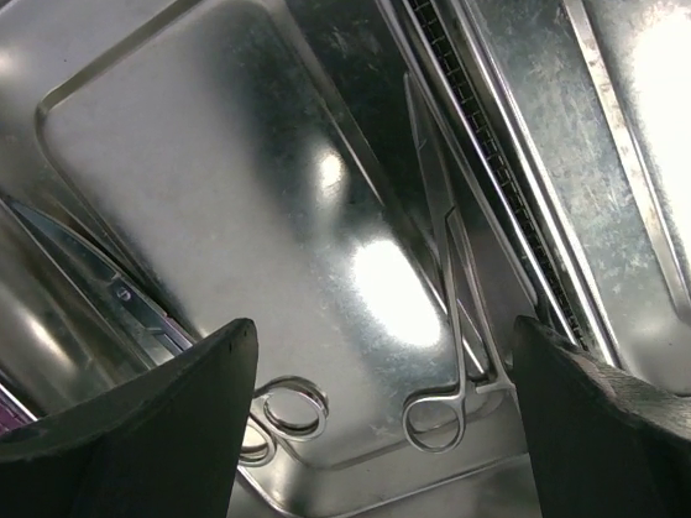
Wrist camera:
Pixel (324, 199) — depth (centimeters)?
Somewhere near 17.4 centimeters.
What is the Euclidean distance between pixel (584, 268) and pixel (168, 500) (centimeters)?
Around 13.7 centimeters.
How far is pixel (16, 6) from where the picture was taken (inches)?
Somewhere near 6.3 inches.
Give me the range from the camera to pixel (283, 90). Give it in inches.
Looks like 6.4 inches.
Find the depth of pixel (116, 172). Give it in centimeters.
It's about 18.1 centimeters away.
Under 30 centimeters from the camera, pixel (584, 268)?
yep
